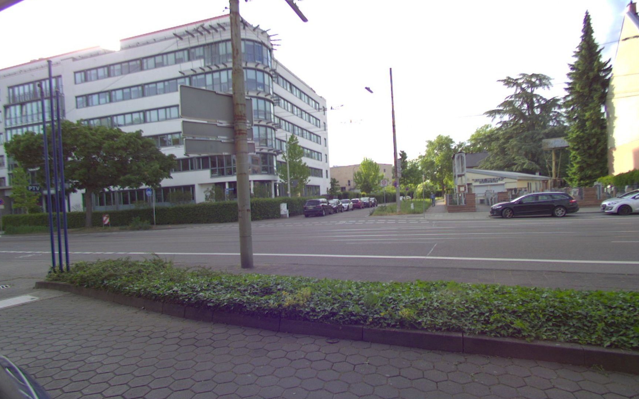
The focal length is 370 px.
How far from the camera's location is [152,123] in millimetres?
44457

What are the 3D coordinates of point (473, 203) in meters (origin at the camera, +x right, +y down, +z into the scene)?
(11.74, 0.29, 28.06)

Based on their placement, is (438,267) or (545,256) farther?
(545,256)

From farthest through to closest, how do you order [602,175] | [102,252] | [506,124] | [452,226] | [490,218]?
[506,124] > [602,175] > [490,218] > [452,226] > [102,252]

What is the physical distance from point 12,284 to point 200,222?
24.1m

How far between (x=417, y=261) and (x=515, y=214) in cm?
1645

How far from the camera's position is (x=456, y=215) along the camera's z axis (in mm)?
27273

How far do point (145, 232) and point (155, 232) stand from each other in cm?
101

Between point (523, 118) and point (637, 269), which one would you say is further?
point (523, 118)

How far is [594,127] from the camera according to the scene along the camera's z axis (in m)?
37.9

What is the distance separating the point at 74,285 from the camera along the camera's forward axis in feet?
23.0

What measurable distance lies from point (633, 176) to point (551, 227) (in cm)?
2011

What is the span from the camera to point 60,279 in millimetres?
7777

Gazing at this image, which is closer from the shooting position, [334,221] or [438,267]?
[438,267]

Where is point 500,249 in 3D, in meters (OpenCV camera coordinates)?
(5.22, 1.42, 10.61)

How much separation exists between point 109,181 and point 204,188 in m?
13.0

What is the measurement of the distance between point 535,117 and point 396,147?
56489 millimetres

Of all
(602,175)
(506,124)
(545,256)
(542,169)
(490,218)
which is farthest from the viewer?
(506,124)

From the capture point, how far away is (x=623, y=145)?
1328 inches

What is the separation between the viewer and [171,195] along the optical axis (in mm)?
40539

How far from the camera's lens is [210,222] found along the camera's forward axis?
107ft

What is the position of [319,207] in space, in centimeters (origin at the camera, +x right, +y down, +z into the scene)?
(4, 71, 3371)

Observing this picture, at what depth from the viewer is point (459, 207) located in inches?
1116
